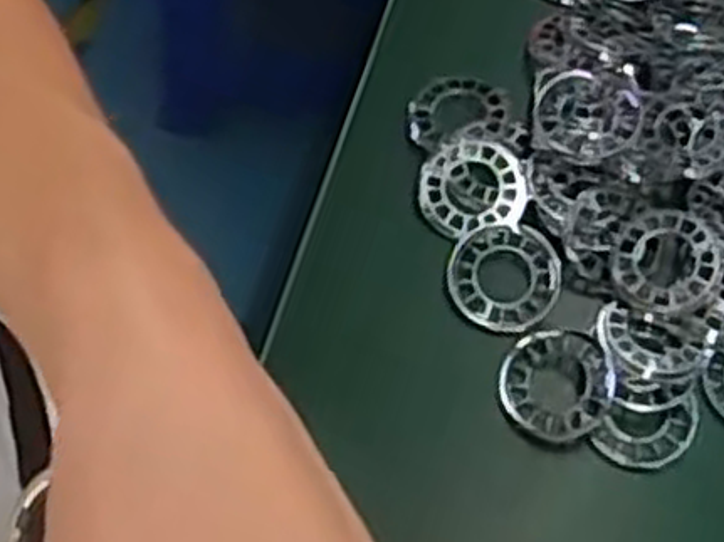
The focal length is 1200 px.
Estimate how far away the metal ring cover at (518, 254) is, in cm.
64.8
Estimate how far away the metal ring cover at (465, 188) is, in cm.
66.7
